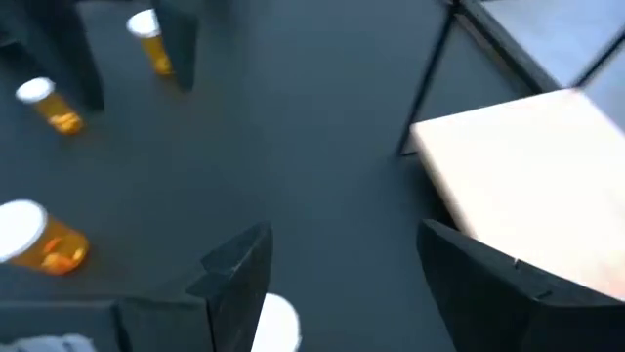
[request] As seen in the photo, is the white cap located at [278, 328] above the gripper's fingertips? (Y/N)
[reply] N.
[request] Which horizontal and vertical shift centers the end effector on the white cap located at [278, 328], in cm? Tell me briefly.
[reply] 3.3 cm left and 10.7 cm down, then it's aligned.
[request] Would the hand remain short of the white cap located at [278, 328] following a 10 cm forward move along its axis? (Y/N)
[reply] N.
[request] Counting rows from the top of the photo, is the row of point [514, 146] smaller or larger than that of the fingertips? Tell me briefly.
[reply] The row number is smaller for point [514, 146].
